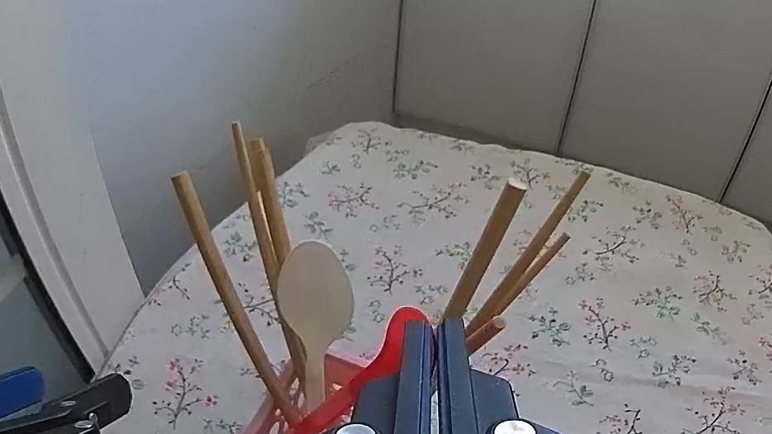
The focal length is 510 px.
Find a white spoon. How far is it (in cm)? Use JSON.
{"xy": [314, 294], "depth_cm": 22.6}
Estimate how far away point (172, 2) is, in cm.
45.8
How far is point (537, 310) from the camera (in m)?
0.451
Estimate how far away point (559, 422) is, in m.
0.359
